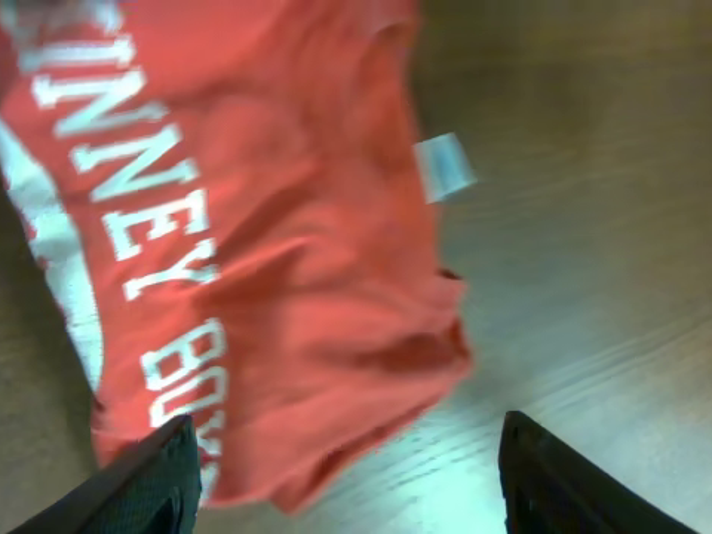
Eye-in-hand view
### Distance from the end of the fingers to the fabric at (205, 135), please. [centimeters]
about 15.9 centimeters

